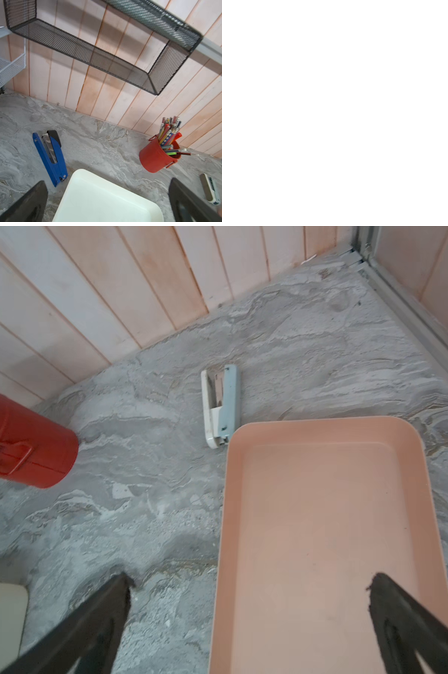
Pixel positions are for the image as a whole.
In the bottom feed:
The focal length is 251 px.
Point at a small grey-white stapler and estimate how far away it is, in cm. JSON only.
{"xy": [221, 406], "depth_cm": 31.5}
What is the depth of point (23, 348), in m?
0.388
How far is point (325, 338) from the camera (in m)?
0.350
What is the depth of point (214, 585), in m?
0.266
